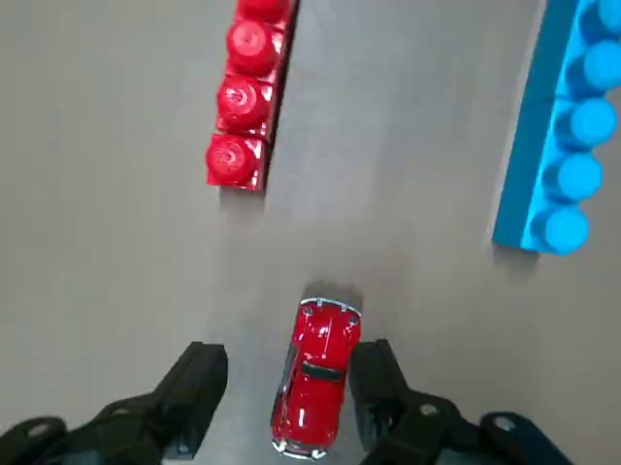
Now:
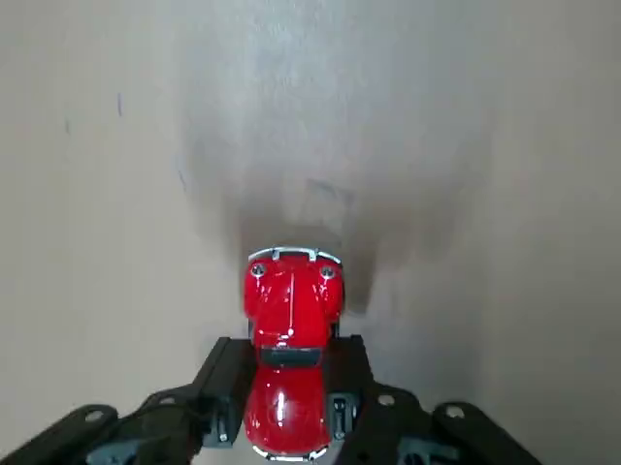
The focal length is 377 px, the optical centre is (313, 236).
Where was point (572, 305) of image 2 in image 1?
out of view
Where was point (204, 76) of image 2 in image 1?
[261, 371]
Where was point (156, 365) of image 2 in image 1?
out of view
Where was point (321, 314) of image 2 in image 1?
moved
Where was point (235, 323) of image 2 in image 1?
out of view
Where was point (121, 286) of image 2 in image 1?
out of view
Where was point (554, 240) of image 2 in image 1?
out of view
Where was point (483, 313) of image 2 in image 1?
out of view
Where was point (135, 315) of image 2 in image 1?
out of view
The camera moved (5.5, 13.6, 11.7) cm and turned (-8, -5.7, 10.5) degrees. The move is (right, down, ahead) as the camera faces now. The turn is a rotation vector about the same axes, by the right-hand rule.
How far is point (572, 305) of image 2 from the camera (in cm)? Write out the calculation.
Match in image 1: out of view, so can't triangulate
Estimated depth ≈ 18.7 cm
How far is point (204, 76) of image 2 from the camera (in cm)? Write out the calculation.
Match in image 1: (261, 371)
Lens distortion: small
Without the rotation = (261, 371) rotated by (8, 5.7, -10.5) degrees = (320, 317)
Shift in y = 317 - 76 = 241 px
Pixels from centre = 317 - 236 = 81 px
Depth = (focal length × move down - pixels from centre × move ahead) / shift = (377 × 13.6 - 81 × 11.7) / 241 = (5127.2 - 947.7) / 241 = 4179.5 / 241 = 17.3 cm
